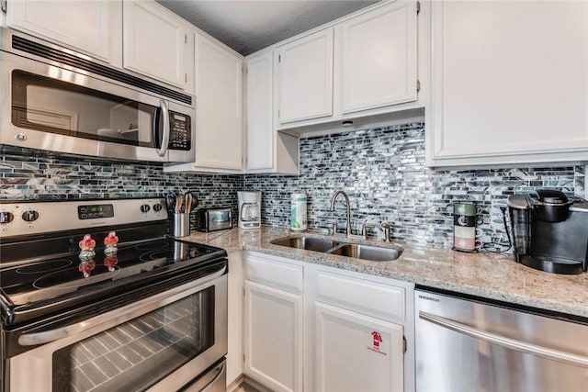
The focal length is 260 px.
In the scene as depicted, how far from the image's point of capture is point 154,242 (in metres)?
1.61

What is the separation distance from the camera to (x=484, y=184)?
142cm

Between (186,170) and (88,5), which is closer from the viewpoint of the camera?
(88,5)

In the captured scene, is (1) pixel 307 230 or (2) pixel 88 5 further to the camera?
(1) pixel 307 230

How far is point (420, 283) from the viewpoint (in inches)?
41.3

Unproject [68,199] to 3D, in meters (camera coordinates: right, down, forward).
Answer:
(-1.18, 0.02, 1.35)

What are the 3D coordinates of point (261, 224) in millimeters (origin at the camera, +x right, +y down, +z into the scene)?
(-287, 250, 2277)

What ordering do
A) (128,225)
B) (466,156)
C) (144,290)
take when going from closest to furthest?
(144,290) < (466,156) < (128,225)

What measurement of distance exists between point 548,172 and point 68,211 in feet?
7.89

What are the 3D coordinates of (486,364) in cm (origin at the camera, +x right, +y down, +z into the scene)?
(69, 60, 92)

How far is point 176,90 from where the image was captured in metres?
1.56

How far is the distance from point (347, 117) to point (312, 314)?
44.3 inches

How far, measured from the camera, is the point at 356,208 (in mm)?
1840

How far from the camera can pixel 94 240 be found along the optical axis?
138 cm

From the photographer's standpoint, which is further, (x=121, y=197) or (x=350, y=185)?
(x=350, y=185)

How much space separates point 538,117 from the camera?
3.48 ft

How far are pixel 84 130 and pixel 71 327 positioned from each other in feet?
2.73

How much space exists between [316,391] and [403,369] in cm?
51

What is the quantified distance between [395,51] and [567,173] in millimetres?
1016

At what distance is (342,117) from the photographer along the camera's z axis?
1.57 metres

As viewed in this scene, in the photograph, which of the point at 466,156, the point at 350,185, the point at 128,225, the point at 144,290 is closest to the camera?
the point at 144,290

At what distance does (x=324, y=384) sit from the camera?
1.31 m

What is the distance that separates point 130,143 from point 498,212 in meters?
1.97
